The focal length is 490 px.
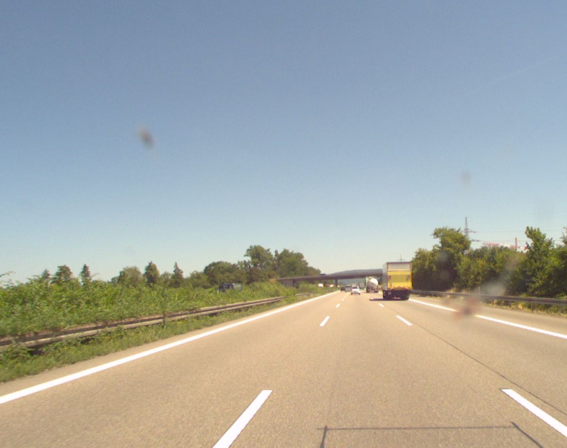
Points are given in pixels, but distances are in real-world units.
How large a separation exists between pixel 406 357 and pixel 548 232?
28.5 meters

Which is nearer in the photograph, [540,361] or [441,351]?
[540,361]

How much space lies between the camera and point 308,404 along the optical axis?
6089mm

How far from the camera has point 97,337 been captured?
494 inches

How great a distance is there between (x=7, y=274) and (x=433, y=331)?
37.9ft

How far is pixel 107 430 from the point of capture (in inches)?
212

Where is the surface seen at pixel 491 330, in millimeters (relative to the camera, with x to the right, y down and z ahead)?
(6890, 3433, 15202)

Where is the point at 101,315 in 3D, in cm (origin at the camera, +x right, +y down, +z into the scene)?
(-445, 232, 1283)

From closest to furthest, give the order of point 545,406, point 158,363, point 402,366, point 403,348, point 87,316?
point 545,406, point 402,366, point 158,363, point 403,348, point 87,316

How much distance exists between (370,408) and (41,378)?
6.05m

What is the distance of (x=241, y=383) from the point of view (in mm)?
7698

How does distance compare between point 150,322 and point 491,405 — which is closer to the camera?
point 491,405

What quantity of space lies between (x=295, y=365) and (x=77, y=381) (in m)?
3.72

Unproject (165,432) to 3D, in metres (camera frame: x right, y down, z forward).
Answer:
(-1.22, 2.18, 5.17)

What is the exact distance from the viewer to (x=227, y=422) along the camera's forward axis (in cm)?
544

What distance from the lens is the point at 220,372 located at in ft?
28.7

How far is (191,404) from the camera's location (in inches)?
255

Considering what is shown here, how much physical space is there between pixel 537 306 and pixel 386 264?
23298 millimetres

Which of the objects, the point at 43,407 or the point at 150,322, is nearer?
the point at 43,407

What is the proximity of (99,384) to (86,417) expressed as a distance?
2299mm

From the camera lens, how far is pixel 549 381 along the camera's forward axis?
6.94 metres

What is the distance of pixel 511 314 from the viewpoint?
2318 centimetres

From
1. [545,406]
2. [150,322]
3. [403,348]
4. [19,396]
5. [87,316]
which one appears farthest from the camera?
[150,322]
